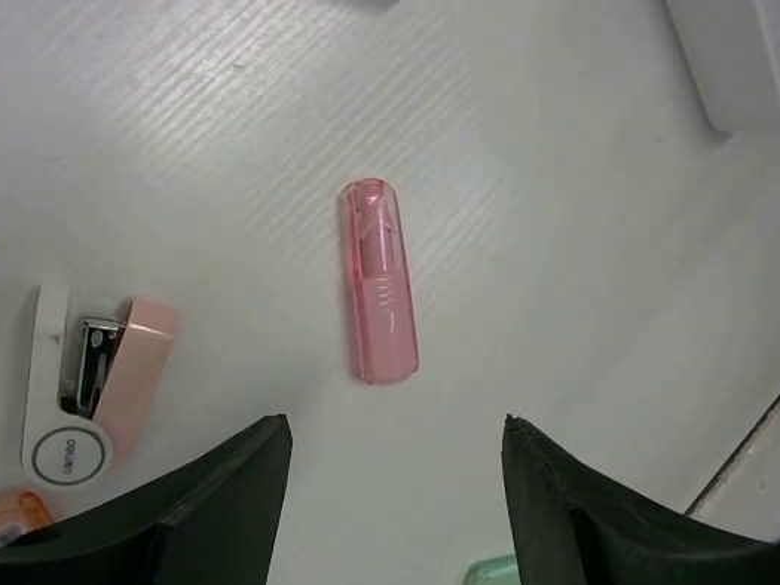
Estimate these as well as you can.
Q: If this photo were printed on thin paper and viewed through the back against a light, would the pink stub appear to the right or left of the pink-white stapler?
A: left
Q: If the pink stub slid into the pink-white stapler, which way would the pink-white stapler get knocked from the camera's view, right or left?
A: left
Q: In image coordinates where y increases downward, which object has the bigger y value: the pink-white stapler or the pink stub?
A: the pink-white stapler
